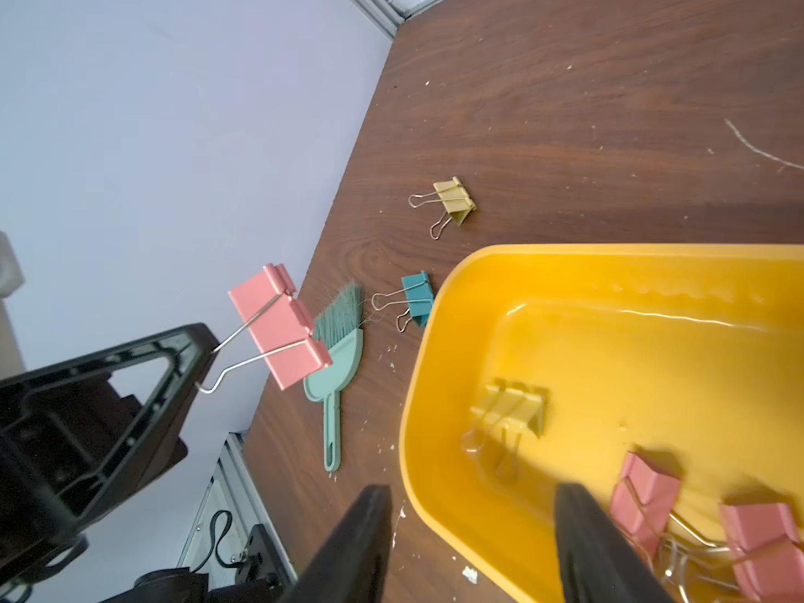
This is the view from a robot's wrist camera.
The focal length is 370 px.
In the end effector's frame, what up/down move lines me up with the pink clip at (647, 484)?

8.1 centimetres down.

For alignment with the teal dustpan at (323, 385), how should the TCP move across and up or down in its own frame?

16.3 centimetres to the left, 21.1 centimetres down.

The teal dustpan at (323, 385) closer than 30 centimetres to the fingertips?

No.

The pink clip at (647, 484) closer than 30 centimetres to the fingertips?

Yes.

